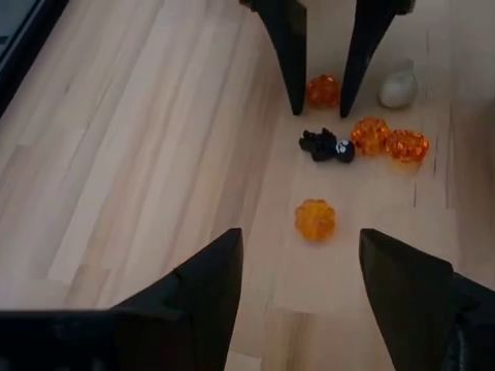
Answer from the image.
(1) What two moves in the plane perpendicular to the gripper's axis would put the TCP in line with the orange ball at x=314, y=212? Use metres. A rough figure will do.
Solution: Right 0.01 metres and down 0.02 metres
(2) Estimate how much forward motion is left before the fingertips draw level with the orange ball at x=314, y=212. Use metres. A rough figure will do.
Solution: Approx. 0.07 metres
